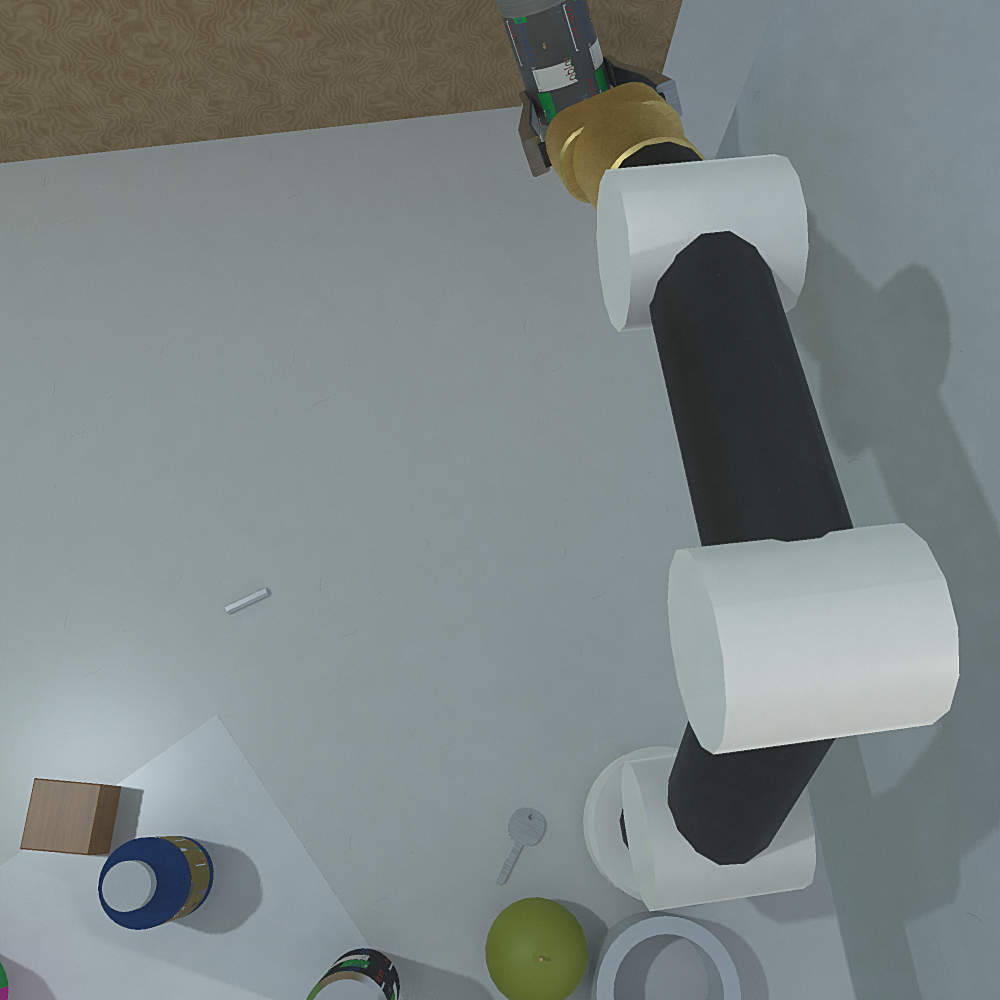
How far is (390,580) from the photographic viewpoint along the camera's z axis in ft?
2.81

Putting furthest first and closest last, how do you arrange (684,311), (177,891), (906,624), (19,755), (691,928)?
(19,755) > (691,928) > (177,891) > (684,311) > (906,624)

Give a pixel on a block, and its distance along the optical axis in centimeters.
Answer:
(70,817), 75.0 centimeters

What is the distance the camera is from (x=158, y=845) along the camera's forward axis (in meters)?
0.71

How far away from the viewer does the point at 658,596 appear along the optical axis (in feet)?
2.83

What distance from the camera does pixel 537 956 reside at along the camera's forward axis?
72.0 centimetres

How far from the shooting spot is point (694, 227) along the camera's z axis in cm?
53.3

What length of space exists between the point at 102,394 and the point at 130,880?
0.40 meters

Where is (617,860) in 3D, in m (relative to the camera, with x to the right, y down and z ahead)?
(0.084, 0.258, 0.770)

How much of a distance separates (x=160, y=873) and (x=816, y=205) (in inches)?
28.63

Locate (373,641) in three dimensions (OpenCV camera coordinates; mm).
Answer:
(-99, 111, 842)

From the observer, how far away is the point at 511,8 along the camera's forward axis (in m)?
0.76

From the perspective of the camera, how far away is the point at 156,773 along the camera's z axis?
31.75 inches

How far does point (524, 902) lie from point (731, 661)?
42.1 cm

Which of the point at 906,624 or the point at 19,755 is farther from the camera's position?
the point at 19,755

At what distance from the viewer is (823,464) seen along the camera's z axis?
1.515ft

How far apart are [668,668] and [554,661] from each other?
0.09 m

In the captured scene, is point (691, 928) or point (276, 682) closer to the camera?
point (691, 928)
